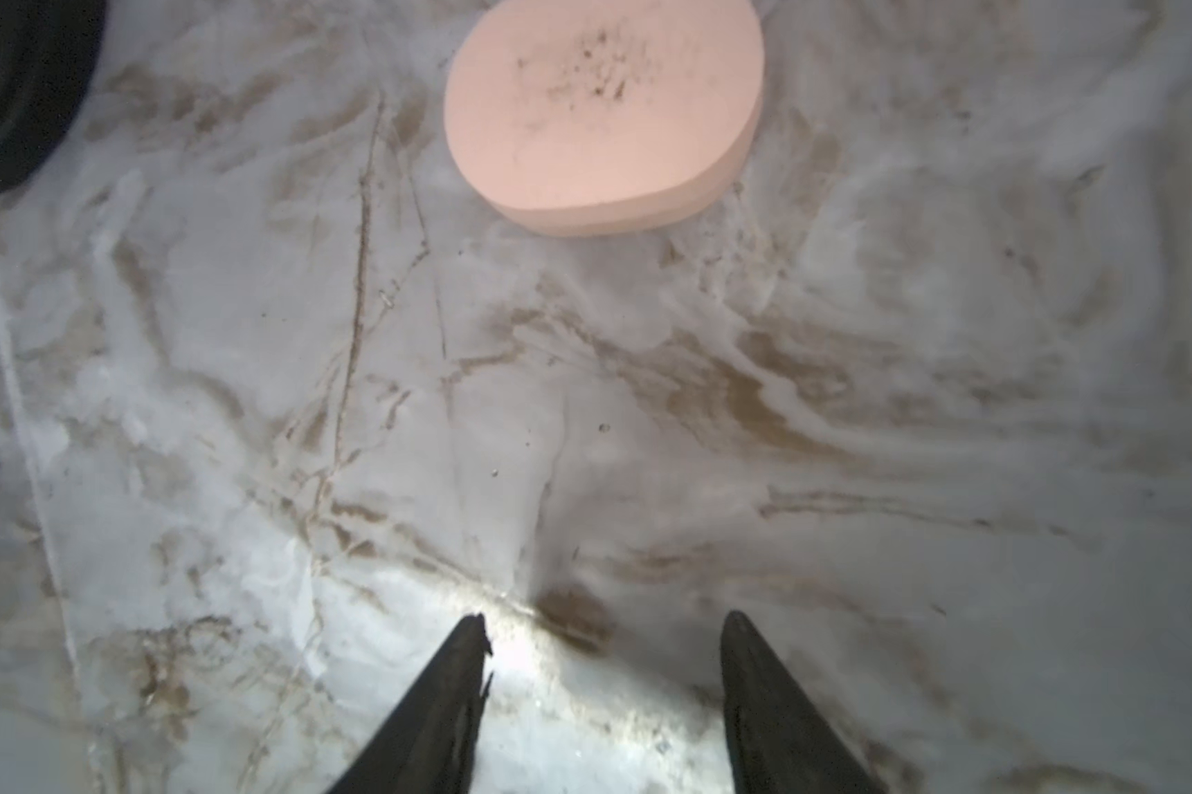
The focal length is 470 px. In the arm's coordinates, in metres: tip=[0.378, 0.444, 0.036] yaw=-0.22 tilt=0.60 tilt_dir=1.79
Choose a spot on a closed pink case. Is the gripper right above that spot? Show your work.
Closed pink case: at (604, 101)
Going straight down, the gripper lands at: (612, 616)
Error right in the picture ~ 0.008 m
Error up in the picture ~ 0.094 m
Picture right, in the arm's axes = (cos(yaw), sin(yaw)) = (cos(-0.22), sin(-0.22)) = (0.976, -0.218)
Picture up, in the arm's axes = (-sin(yaw), cos(yaw)) = (0.218, 0.976)
Move = error right * picture right + error up * picture up = 0.008 * (0.976, -0.218) + 0.094 * (0.218, 0.976) = (0.028, 0.090) m
Goal = tip + move = (0.378, 0.444) + (0.028, 0.090) = (0.406, 0.534) m
Distance to move = sqrt(0.028**2 + 0.090**2) = 0.094 m
Lined up (within 0.02 m)? 0.094 >= 0.02, so no
